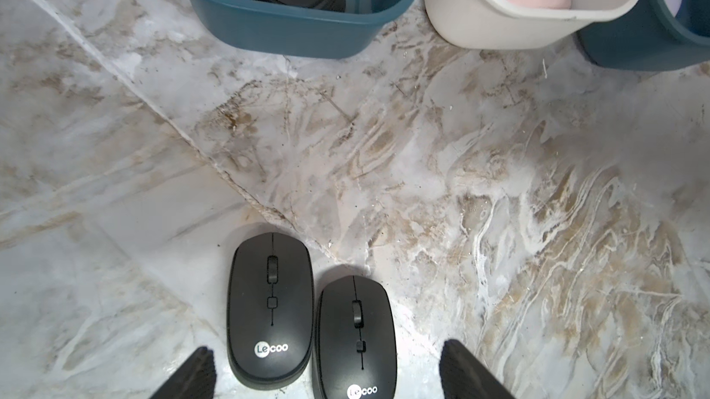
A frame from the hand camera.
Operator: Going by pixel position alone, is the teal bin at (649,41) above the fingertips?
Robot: yes
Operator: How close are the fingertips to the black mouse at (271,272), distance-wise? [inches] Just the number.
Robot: 4
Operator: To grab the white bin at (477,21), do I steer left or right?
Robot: right
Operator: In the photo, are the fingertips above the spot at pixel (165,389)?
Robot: yes
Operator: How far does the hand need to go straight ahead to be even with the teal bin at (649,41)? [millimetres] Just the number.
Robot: 198
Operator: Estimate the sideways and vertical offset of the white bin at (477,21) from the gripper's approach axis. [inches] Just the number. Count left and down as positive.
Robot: (-4, -4)
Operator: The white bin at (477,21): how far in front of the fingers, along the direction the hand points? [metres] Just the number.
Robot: 0.18
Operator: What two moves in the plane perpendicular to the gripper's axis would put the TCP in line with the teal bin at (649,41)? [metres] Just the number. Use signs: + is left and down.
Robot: (-0.26, -0.09)
